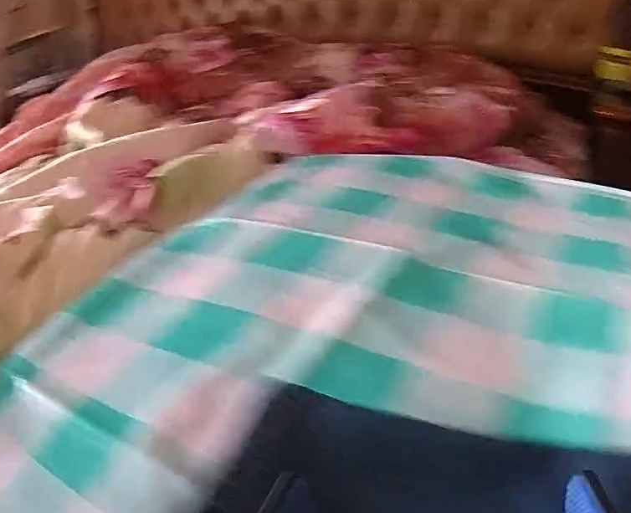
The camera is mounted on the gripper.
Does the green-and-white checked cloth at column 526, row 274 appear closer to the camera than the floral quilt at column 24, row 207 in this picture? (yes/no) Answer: yes
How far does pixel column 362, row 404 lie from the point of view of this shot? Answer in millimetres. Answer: 284 millimetres
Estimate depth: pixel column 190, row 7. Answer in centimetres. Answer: 184.4 centimetres
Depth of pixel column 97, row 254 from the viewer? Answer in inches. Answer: 20.6 inches
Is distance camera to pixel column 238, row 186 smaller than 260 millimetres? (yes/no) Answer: no
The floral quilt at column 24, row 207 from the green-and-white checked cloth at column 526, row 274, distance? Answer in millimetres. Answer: 621 millimetres
